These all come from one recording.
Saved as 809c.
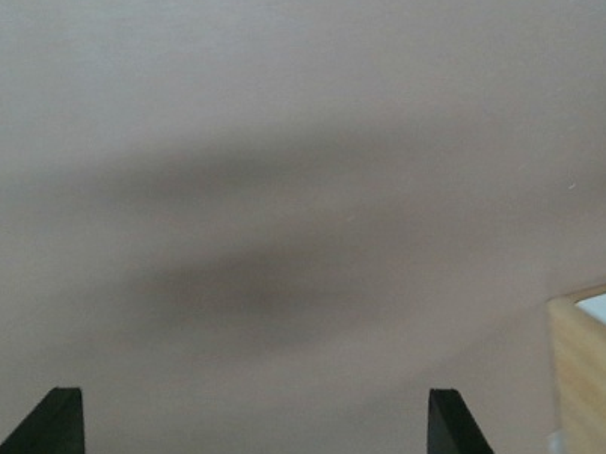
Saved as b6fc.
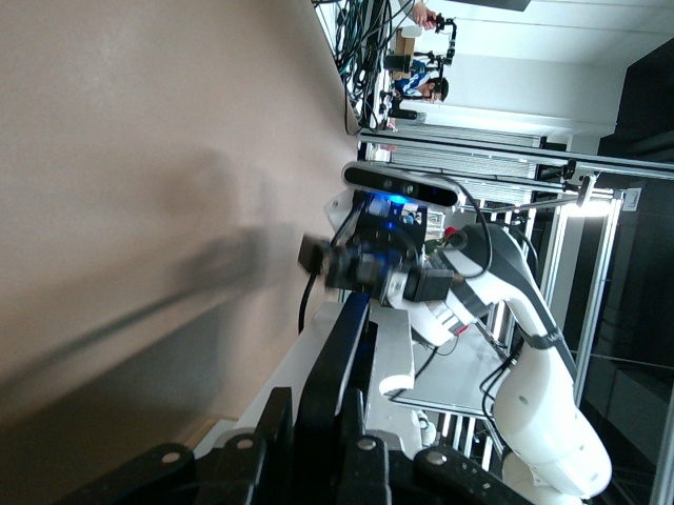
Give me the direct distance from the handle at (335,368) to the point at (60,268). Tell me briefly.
Around 6.0 in, point to point.
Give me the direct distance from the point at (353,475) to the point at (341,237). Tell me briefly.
Estimated: 10.2 in.
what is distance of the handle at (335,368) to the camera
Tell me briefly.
Somewhere near 6.1 in.
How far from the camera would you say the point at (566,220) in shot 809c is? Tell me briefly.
Approximately 15.1 in.
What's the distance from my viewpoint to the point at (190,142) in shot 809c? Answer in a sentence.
That's 12.8 in.
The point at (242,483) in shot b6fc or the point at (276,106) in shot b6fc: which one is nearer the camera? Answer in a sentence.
Pretty sure it's the point at (242,483) in shot b6fc.
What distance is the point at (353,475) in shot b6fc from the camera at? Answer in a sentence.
The depth is 3.8 in.
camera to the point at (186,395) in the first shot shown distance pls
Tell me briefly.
Somewhere near 14.5 in.
